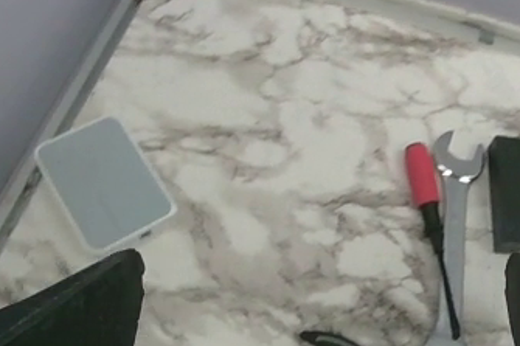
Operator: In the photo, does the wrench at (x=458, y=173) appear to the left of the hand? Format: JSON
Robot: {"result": false}
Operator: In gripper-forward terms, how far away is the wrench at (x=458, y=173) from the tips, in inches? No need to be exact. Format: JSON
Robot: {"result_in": 10}
